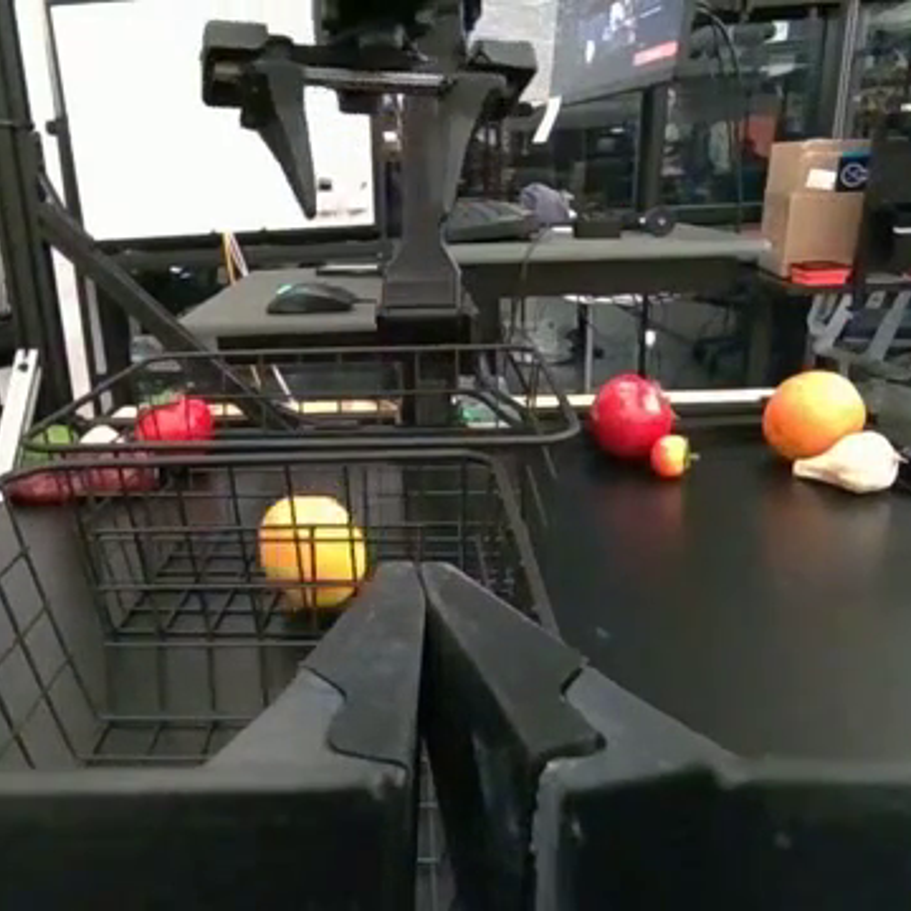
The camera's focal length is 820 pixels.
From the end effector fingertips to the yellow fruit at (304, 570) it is 0.367 metres.
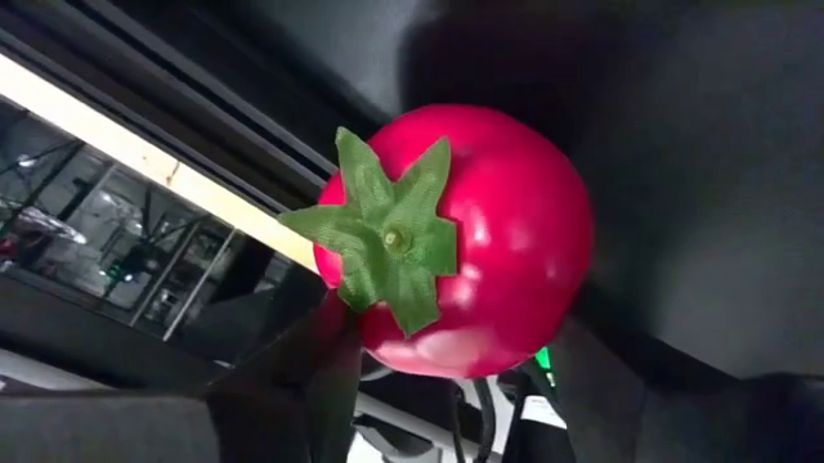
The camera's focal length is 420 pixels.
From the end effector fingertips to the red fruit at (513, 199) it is 0.040 metres.
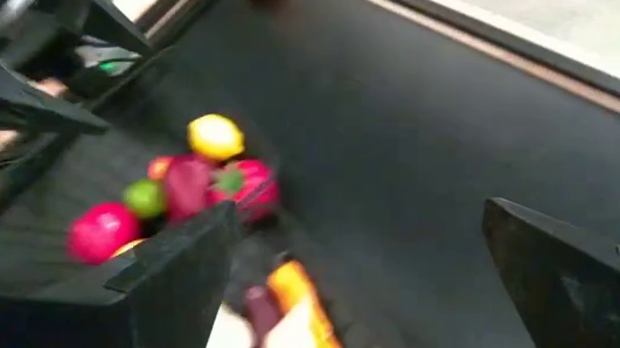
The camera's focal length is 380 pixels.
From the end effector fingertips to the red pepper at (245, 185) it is 0.319 metres.
